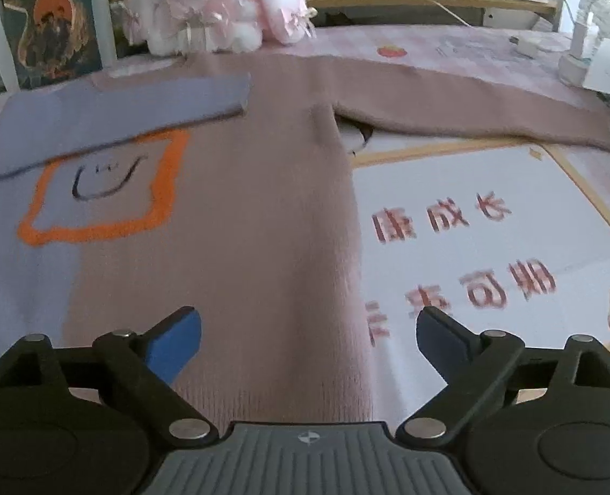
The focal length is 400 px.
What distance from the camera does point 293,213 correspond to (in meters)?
0.25

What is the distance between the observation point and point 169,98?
0.36 m

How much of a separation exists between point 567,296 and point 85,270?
0.29 meters

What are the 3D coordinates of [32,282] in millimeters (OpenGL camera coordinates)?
(-175, -26, -215)

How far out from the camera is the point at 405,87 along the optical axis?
35.1 cm

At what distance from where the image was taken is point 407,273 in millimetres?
221

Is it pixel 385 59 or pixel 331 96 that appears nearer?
pixel 331 96

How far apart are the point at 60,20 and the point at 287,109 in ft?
1.18

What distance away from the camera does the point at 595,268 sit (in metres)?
0.21

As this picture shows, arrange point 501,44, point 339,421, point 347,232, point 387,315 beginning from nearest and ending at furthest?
point 339,421, point 387,315, point 347,232, point 501,44

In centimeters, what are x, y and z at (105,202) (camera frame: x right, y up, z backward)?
(-14.4, 3.0, -26.4)

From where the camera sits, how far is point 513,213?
0.805ft

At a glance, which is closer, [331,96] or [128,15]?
[331,96]

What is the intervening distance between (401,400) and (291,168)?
0.562ft

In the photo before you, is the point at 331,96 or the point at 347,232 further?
the point at 331,96

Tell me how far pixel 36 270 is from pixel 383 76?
0.35 metres

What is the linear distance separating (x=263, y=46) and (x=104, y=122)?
0.719 feet

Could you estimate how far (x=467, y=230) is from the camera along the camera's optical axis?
23.9 cm

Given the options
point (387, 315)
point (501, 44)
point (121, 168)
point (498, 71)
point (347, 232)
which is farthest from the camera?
point (501, 44)

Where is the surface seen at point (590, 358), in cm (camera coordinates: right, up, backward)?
(6.5, -2.7, -7.3)

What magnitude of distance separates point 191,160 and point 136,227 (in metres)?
0.07

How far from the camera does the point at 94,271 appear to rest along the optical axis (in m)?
0.22

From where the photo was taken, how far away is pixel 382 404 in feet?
0.56
